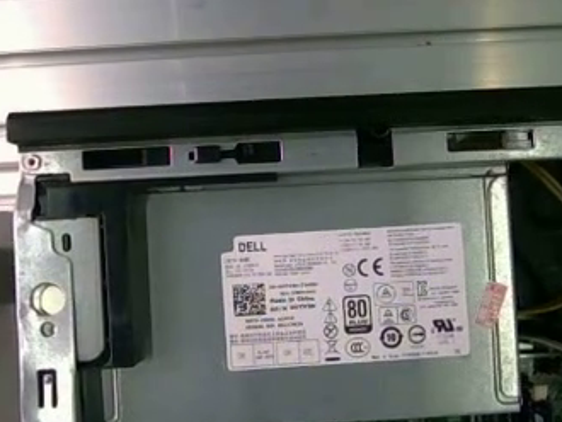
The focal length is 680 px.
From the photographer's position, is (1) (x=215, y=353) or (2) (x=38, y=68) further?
(2) (x=38, y=68)

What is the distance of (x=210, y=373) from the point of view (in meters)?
0.212

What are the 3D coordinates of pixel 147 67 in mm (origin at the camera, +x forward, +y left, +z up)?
(376, 75, 80)

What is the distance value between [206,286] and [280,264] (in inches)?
0.96

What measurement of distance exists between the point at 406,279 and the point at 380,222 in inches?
0.79

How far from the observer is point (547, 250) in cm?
37.3

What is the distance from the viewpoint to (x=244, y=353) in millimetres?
213

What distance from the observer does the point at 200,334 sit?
0.212m

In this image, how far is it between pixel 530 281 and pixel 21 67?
1.004 feet

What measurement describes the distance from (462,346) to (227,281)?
7.8 centimetres

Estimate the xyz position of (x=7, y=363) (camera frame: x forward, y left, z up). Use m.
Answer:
(0.359, 0.149, -0.083)

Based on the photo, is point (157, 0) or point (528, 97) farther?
point (157, 0)

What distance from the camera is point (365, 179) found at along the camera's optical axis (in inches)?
8.49

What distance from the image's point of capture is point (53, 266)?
198 mm

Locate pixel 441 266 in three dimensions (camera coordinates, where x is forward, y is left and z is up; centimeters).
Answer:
(21.7, -5.1, -1.8)

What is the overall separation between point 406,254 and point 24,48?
0.263m

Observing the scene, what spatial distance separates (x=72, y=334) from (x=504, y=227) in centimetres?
13.9

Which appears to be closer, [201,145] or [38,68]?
[201,145]

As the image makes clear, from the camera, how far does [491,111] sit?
20.8 centimetres

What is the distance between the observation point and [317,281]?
21.5 cm

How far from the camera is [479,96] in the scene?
209mm
